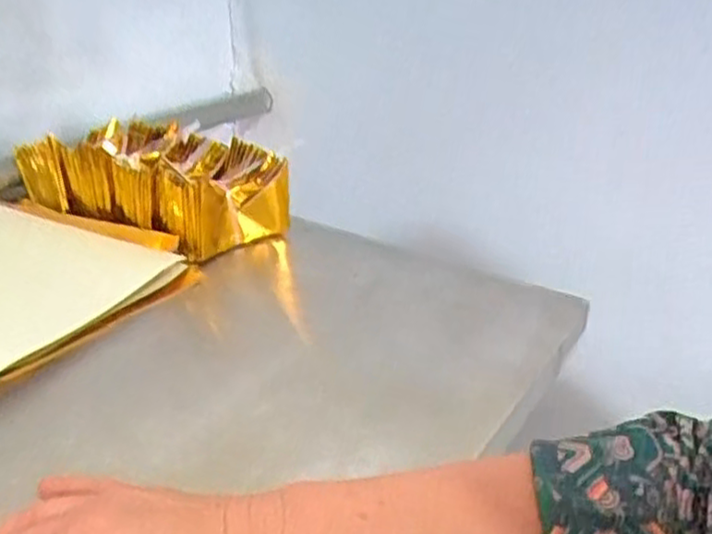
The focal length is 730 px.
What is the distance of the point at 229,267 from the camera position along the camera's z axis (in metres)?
0.65

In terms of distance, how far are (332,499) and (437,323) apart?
256 millimetres

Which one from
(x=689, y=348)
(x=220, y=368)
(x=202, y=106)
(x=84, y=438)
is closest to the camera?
(x=84, y=438)

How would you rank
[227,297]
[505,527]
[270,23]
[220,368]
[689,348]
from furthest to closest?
[270,23], [689,348], [227,297], [220,368], [505,527]

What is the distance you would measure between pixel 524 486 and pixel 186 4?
818 millimetres

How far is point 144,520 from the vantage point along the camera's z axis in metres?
0.33

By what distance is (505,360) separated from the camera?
1.778 ft

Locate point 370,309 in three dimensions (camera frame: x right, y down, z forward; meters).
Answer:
(0.012, 0.035, 0.604)

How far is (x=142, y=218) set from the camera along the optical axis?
2.156 ft

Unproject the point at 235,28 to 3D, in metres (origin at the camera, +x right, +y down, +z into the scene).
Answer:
(-0.161, -0.318, 0.981)

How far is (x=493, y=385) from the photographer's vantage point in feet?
1.70

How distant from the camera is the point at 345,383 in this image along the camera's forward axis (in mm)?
506

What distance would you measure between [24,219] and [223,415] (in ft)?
1.11

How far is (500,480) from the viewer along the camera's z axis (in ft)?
1.12

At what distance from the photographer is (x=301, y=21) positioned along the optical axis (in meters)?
0.84

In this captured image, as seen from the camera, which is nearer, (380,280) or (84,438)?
(84,438)

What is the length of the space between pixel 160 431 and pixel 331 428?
4.17 inches

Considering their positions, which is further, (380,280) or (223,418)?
(380,280)

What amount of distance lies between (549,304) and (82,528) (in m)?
0.39

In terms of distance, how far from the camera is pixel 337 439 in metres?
0.45

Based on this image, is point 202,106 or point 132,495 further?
point 202,106

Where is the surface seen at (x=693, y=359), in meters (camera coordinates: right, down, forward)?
(0.381, 0.105, 0.811)

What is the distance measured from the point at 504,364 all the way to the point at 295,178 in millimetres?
558
